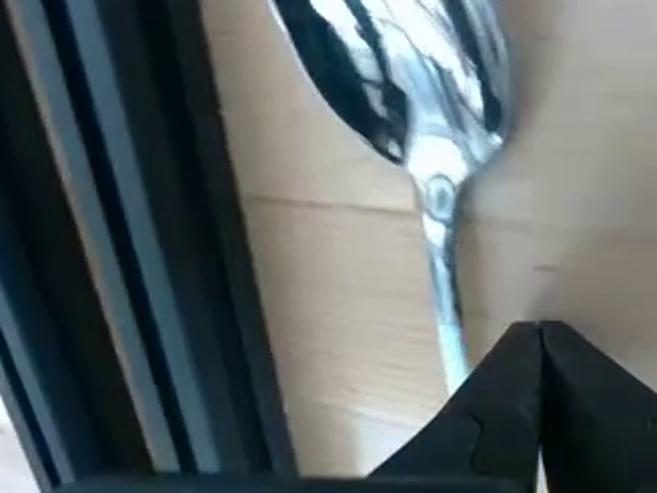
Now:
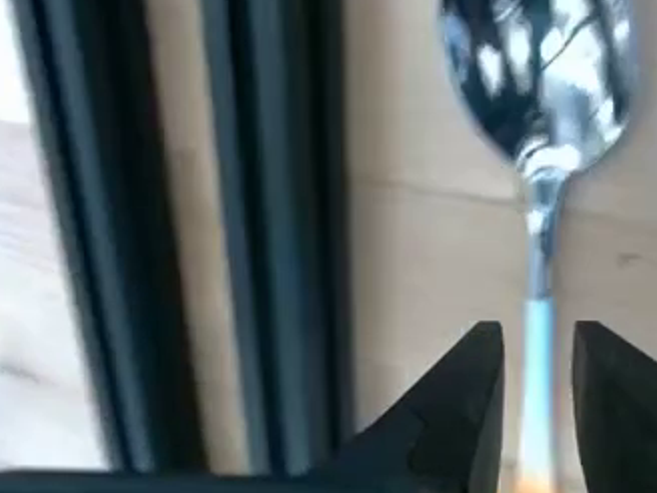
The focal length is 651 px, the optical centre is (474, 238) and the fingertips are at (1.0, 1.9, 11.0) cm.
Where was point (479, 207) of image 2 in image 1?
[376, 221]
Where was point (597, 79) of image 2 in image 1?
[451, 49]
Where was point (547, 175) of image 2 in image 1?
[438, 175]
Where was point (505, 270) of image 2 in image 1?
[414, 293]
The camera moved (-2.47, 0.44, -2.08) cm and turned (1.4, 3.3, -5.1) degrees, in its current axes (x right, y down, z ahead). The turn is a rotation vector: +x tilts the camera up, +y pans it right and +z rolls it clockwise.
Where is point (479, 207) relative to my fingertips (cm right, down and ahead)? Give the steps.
Match in image 1: (376, 221)
Lens distortion: small
With the camera's turn undone = (376, 221) rotated by (-1.4, -3.3, 5.1) degrees = (339, 226)
Disparity in x = 339 - 479 = -140 px
Pixels from centre = 339 - 474 = -135 px
Depth = (focal length · move right - pixels from centre · move ahead) / disparity = (651 · (-2.47) - (-135) · (-2.08)) / (-140) = (-1607.97 - 280.8) / (-140) = -1888.77 / (-140) = 13.5 cm
Right of the camera = (x - centre x) · depth / focal length = (479 - 474) · 13.5 / 651 = 0.1 cm
Down from the camera = (y - centre y) · depth / focal length = (207 - 238) · 13.5 / 651 = -0.6 cm
Offset = (right, down, depth) - fingertips = (0.1, -0.6, 13.5) - (1.0, 1.9, 11.0) = (-0.9, -2.5, 2.5) cm
Would closing now pinch that exact spot? no
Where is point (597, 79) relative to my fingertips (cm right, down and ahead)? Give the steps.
Match in image 1: (451, 49)
Lens distortion: small
With the camera's turn undone = (451, 49) rotated by (-1.4, -3.3, 5.1) degrees = (430, 63)
Disparity in x = 430 - 597 = -167 px
Pixels from centre = 430 - 474 = -44 px
Depth = (focal length · move right - pixels from centre · move ahead) / disparity = (651 · (-2.47) - (-44) · (-2.08)) / (-167) = (-1607.97 - 91.52) / (-167) = -1699.49 / (-167) = 10.2 cm
Right of the camera = (x - centre x) · depth / focal length = (597 - 474) · 10.2 / 651 = 1.9 cm
Down from the camera = (y - centre y) · depth / focal length = (79 - 238) · 10.2 / 651 = -2.5 cm
Offset = (right, down, depth) - fingertips = (1.9, -2.5, 10.2) - (1.0, 1.9, 11.0) = (0.9, -4.4, -0.8) cm
Would closing now pinch that exact spot? no
